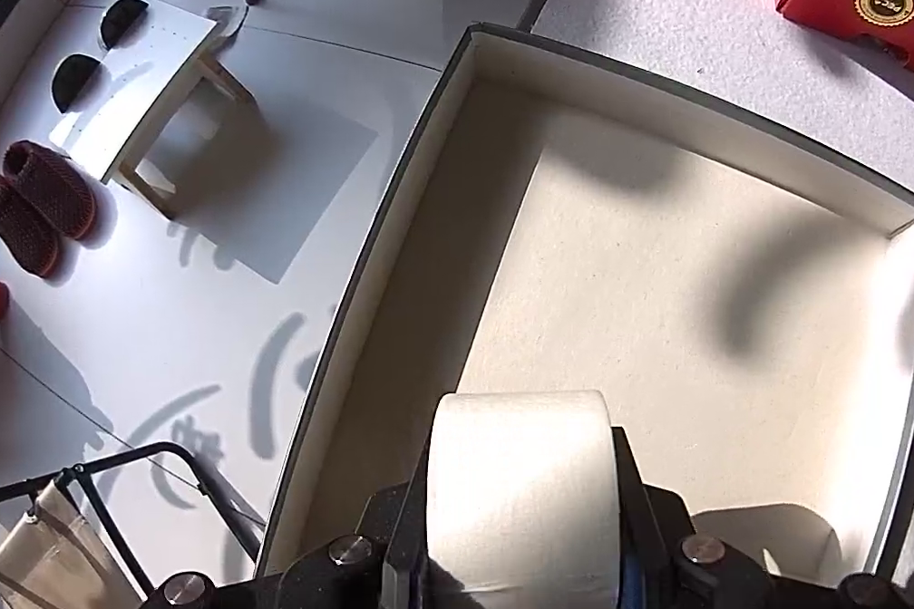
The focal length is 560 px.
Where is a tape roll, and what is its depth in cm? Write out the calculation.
Location: (520, 469)
Endpoints: (427, 516), (618, 511)
Apparent size = √((618 - 427)² + (516 - 511)²) = 191 px
True size ≈ 3.0 cm
Distance from the camera = focal length × true size / apparent size = 560 × 3.0 / 191 = 8.8 cm
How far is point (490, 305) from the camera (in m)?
0.201
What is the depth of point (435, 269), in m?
0.203
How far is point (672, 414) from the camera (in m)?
0.196
